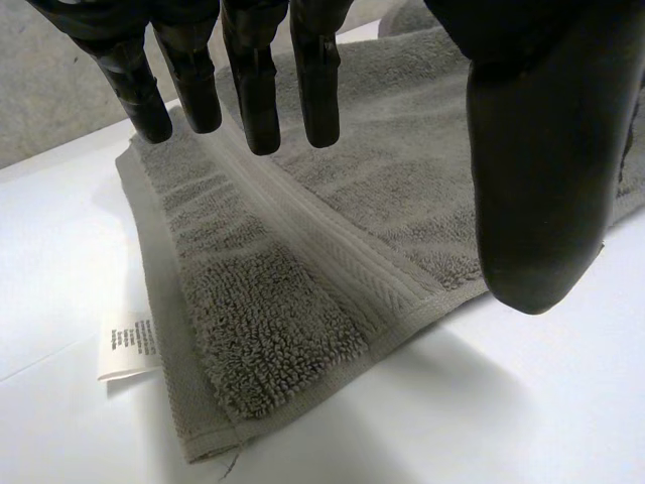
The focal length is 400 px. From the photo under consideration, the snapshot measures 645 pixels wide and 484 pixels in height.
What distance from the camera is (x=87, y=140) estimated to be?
593 millimetres

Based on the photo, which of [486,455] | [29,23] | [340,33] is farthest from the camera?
[340,33]

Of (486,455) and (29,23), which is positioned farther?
(29,23)

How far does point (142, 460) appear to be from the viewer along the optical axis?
0.180m

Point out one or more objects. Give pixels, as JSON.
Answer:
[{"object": "white care label", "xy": [125, 343]}, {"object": "towel", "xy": [303, 262]}]

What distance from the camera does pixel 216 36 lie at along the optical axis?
66.9cm

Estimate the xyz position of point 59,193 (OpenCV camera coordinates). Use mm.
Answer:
(-306, -61, 455)

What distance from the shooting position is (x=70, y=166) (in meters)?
0.518

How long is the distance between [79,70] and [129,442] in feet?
1.968

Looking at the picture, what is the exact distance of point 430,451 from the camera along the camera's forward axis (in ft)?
0.498

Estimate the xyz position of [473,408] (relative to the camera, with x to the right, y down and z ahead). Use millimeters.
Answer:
(62, 67, 162)

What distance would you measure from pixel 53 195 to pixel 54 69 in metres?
0.244

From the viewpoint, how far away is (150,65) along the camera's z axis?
0.633 meters

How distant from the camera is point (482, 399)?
16.4cm

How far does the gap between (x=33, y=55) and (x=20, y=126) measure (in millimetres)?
102

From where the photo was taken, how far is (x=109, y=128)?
2.037 feet

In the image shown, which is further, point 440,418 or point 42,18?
point 42,18

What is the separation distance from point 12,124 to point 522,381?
710 mm
